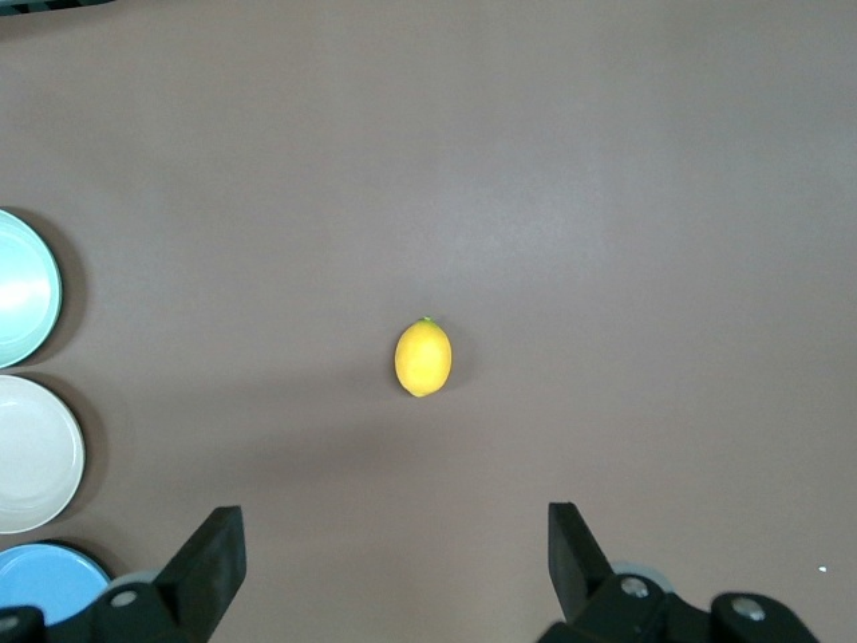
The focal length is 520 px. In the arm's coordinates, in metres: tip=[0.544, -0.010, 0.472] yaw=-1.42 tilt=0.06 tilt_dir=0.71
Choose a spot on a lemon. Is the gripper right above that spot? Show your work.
Lemon: pixel (423, 348)
Spot straight below the gripper: (431, 353)
Error right in the image ≈ -0.008 m
Error up in the image ≈ 0.005 m
Image right, in the arm's axes = (cos(yaw), sin(yaw)) = (cos(-1.42), sin(-1.42)) = (0.150, -0.989)
Image up, in the arm's axes = (-sin(yaw), cos(yaw)) = (0.989, 0.150)
Move = error right × image right + error up × image up = -0.008 × (0.150, -0.989) + 0.005 × (0.989, 0.150) = (0.004, 0.009) m
Target = tip + move = (0.544, -0.010) + (0.004, 0.009) = (0.548, -0.001) m
Distance to move = √(0.004² + 0.009²) = 0.010 m
Lined up (within 0.02 m)? 0.010 < 0.02, so yes
